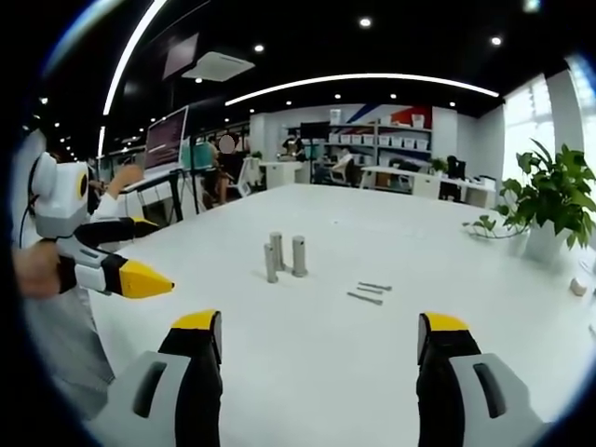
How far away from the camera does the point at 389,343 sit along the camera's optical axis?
0.181 m

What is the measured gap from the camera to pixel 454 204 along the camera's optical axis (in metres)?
0.857

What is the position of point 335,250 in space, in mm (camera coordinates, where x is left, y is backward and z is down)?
(-50, -397, 48)

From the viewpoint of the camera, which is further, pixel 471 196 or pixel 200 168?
pixel 471 196

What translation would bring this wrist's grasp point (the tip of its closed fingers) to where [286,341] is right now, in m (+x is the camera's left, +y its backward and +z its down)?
(0.031, -0.065, 0.065)

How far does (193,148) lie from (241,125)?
5.057m

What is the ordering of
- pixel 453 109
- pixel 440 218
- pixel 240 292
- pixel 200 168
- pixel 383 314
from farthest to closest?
1. pixel 453 109
2. pixel 200 168
3. pixel 440 218
4. pixel 240 292
5. pixel 383 314

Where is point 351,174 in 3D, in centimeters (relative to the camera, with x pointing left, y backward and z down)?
(-97.9, -456.5, -125.4)

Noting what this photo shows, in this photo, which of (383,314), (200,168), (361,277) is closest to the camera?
(383,314)

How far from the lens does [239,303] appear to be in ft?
0.802

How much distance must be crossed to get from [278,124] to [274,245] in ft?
21.197

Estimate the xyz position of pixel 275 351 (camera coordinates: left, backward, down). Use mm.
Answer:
(38, -176, 133)

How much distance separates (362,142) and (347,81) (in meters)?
1.821

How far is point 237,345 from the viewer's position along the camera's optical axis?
0.179m

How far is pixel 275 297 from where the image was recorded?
0.261 m

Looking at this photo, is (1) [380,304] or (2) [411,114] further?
(2) [411,114]

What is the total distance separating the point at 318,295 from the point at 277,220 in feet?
1.114

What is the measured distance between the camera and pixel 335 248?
16.03 inches

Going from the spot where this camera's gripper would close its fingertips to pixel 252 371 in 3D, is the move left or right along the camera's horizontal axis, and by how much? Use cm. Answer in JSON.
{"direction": "left", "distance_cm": 6.1}

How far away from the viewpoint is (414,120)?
14.192 feet

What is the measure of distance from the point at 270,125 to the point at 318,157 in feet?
8.609

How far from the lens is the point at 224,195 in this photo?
2.271 meters

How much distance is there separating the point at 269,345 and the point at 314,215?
0.463 meters

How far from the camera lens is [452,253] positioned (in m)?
0.364

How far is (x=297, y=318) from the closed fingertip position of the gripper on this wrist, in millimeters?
114

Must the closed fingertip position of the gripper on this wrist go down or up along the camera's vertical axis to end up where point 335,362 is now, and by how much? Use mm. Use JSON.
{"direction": "down", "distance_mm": 76}

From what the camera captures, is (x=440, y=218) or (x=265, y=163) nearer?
(x=440, y=218)
